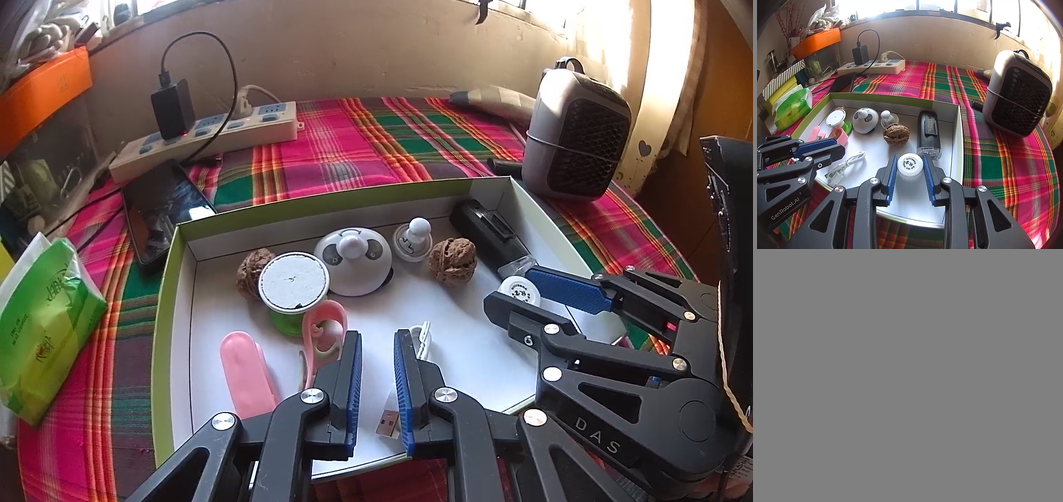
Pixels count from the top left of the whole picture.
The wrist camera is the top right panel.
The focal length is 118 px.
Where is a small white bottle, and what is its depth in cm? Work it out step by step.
Pixel: (910, 164)
Endpoints: (910, 152), (910, 177)
Size in the image = 177 - 152 = 25 px
Real size: about 2.4 cm
Depth = focal length * real size / size in the image = 118 * 2.4 / 25 = 11.3 cm
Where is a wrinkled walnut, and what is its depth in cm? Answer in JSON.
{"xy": [896, 134], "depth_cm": 13.4}
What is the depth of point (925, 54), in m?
0.395
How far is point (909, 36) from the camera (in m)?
0.352
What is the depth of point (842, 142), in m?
0.143
